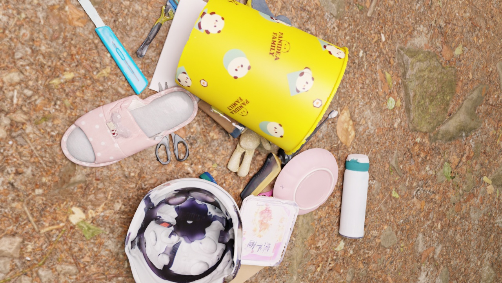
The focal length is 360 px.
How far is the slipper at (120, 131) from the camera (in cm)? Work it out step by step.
Edge pixels: (64, 154), (194, 95)
Real size across the line of sight ≈ 28.1 cm
Apparent size = √((194 − 64)² + (154 − 95)²) = 143 px
Distance = focal length × real size / apparent size = 360 × 28.1 / 143 = 70.7 cm
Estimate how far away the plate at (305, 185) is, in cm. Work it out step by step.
Edge pixels: (336, 160), (298, 214)
Real size across the line of sight ≈ 16.3 cm
Apparent size = √((336 − 298)² + (214 − 160)²) = 66 px
Distance = focal length × real size / apparent size = 360 × 16.3 / 66 = 88.9 cm
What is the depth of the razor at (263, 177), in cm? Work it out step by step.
Edge pixels: (283, 150), (241, 200)
Real size across the line of sight ≈ 15.6 cm
Apparent size = √((283 − 241)² + (200 − 150)²) = 65 px
Distance = focal length × real size / apparent size = 360 × 15.6 / 65 = 86.4 cm
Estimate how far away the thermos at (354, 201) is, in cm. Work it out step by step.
Edge pixels: (358, 153), (350, 238)
Real size across the line of sight ≈ 23.2 cm
Apparent size = √((358 − 350)² + (238 − 153)²) = 85 px
Distance = focal length × real size / apparent size = 360 × 23.2 / 85 = 98.3 cm
